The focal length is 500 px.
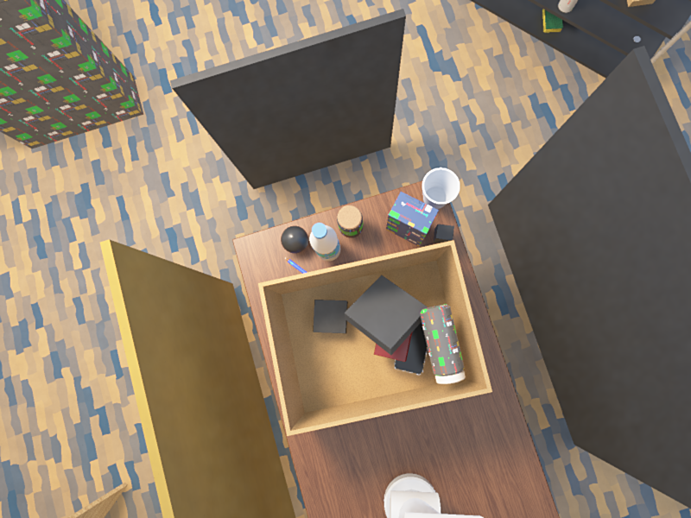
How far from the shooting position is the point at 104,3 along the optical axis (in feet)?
6.909

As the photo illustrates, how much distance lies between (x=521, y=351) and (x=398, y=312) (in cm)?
95.8

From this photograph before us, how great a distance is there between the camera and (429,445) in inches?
45.12

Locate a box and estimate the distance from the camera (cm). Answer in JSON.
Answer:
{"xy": [385, 314], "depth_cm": 105.5}

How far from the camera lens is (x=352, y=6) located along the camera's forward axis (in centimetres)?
205.0

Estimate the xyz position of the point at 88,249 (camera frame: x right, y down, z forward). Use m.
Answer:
(-1.007, -0.036, 1.952)

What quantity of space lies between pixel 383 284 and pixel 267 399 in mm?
949

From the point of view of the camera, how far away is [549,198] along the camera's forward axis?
4.440ft

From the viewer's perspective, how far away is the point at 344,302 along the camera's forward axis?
1.156 metres

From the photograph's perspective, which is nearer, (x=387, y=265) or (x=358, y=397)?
(x=387, y=265)

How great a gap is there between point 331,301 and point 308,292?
7.7 cm

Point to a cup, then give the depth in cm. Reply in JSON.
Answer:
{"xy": [440, 187], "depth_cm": 122.8}

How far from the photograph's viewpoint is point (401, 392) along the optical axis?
45.53 inches

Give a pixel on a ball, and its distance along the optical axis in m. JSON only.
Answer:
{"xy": [294, 239], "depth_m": 1.164}

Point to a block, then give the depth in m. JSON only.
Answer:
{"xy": [443, 233], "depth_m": 1.161}

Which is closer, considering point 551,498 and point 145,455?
point 551,498

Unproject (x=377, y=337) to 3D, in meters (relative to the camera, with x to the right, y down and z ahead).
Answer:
(0.067, 0.161, 1.028)

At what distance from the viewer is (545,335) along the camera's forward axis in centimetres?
171.3

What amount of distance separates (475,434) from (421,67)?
144.9 cm

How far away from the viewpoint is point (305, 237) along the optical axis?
1.178 metres

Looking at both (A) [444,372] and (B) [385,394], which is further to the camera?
(B) [385,394]
